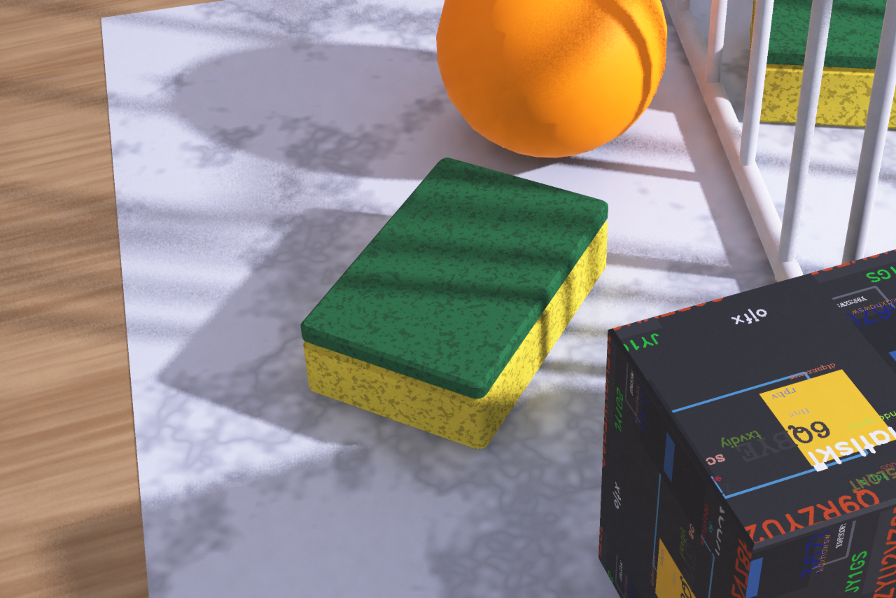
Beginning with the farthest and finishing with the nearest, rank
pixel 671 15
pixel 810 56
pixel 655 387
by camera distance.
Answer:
pixel 671 15 → pixel 810 56 → pixel 655 387

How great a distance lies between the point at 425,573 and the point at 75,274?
0.540 feet

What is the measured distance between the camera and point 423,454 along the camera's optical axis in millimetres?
414

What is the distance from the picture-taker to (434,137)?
0.524 metres

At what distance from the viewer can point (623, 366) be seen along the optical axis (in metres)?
0.328

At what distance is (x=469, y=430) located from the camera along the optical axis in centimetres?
40.8

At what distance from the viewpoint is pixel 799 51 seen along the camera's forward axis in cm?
50.1

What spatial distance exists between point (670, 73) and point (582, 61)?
9.1 centimetres

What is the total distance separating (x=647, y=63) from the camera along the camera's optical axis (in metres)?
0.479

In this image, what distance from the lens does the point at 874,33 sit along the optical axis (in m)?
0.507

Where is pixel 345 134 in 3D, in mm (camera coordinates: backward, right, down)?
(-528, -36, -57)

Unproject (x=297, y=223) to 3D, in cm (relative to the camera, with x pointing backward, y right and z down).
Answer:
(-49.1, -4.8, -2.4)

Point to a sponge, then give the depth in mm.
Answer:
(457,301), 420 mm

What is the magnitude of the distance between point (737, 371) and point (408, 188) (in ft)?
0.671

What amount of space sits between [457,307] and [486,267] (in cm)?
1.8

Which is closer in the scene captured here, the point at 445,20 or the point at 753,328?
the point at 753,328

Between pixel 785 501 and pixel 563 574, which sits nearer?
pixel 785 501

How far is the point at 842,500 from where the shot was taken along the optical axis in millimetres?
292
